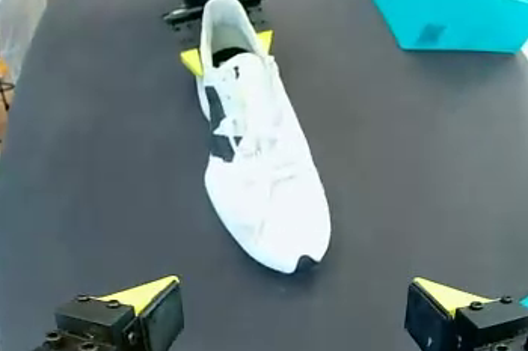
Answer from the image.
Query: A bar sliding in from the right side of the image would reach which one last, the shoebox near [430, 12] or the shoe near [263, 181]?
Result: the shoe
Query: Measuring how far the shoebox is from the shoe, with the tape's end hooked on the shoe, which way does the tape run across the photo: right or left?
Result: right
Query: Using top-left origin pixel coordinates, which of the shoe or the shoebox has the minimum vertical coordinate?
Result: the shoebox
